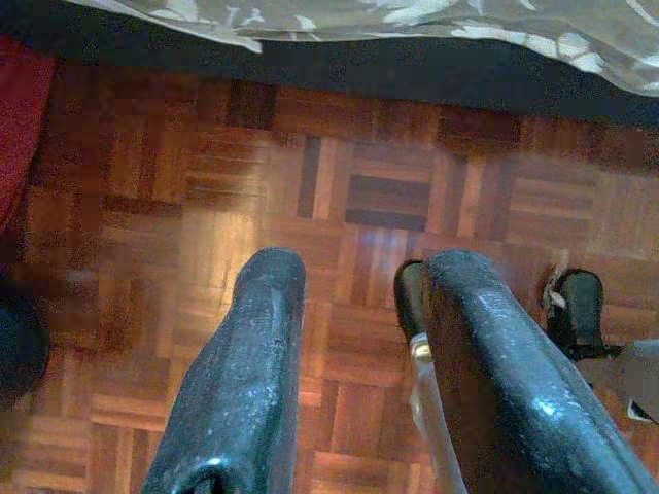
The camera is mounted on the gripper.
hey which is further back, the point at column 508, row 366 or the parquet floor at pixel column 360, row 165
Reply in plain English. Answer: My answer is the parquet floor at pixel column 360, row 165.
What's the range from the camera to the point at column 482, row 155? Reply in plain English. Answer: That's 65.4 cm.
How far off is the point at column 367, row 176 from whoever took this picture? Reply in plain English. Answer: Somewhere near 66.1 cm.
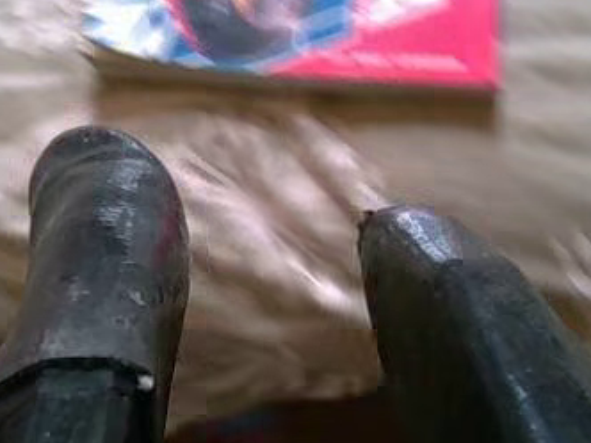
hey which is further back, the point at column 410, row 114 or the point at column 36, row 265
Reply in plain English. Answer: My answer is the point at column 410, row 114.
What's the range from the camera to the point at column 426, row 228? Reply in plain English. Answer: That's 8.5 cm.
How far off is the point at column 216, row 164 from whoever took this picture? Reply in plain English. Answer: Somewhere near 26.6 cm.
